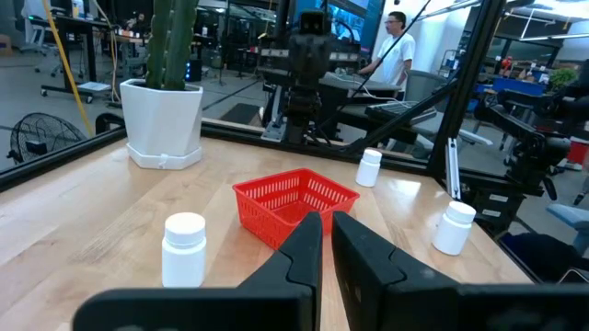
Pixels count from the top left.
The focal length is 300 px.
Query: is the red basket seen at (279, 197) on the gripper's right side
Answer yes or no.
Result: No.
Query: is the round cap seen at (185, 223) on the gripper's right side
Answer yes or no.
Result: No.
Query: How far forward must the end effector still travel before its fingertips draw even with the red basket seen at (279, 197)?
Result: 33 cm.
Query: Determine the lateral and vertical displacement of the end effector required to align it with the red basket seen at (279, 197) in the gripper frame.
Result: Left 4 cm; down 15 cm.
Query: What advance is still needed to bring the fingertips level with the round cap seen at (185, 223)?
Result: 15 cm.
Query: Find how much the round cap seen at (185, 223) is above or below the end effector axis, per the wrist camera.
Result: Down 9 cm.
